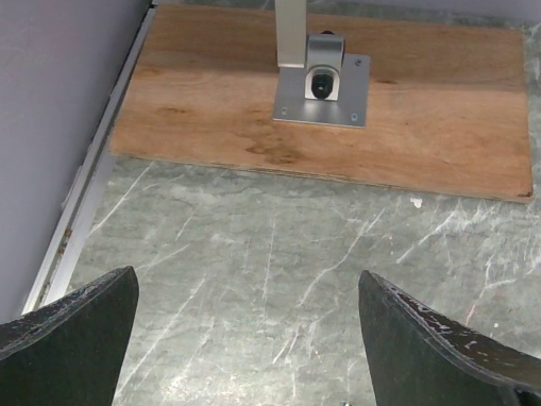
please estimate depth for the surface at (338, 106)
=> 50.4 cm
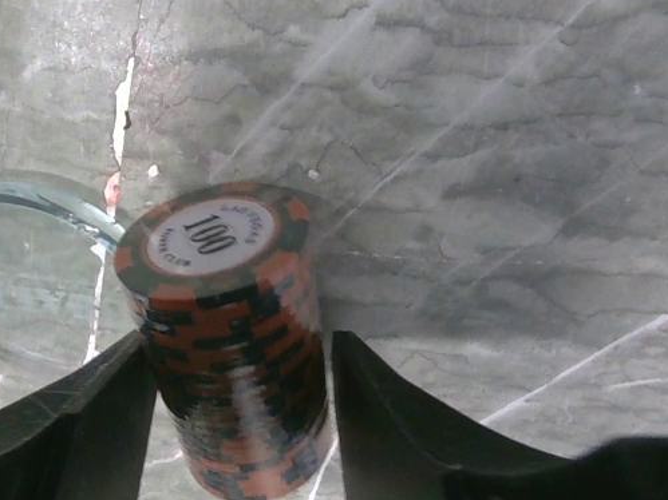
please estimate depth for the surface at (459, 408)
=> 17.3 cm
